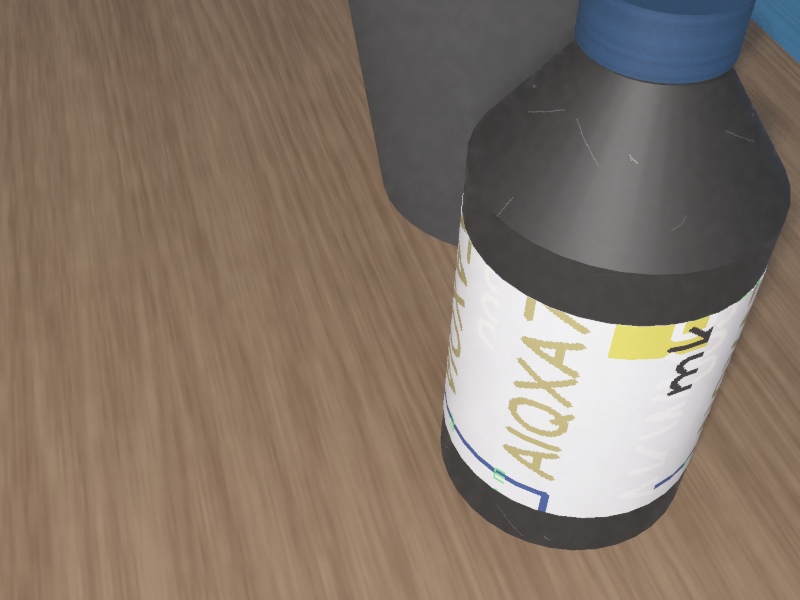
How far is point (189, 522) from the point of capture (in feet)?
0.812

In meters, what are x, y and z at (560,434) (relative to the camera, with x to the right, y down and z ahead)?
(0.035, 0.029, 0.214)

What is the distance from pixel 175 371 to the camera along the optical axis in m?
0.283

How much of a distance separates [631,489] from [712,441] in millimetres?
53

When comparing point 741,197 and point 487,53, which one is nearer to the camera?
point 741,197

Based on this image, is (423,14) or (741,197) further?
(423,14)

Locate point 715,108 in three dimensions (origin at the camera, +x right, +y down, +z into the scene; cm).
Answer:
(5.7, -3.4, 17.5)

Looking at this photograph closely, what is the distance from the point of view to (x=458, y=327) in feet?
0.735

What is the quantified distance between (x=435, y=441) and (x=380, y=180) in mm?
115

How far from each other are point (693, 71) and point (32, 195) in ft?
0.801

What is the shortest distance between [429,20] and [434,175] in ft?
0.191

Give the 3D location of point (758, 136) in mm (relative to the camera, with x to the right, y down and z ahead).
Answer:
(68, -31, 185)

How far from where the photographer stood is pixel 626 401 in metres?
0.203

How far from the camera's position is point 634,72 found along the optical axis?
170 mm

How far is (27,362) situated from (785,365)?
22.2 centimetres

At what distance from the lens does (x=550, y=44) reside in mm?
251

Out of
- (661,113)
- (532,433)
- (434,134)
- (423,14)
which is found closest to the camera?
(661,113)

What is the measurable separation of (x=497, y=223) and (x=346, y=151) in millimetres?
179

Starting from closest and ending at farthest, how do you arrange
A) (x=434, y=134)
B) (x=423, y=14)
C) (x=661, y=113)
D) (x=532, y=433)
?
(x=661, y=113)
(x=532, y=433)
(x=423, y=14)
(x=434, y=134)

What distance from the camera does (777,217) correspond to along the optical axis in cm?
18.7

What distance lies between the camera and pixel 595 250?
0.178 meters

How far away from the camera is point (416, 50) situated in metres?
0.267
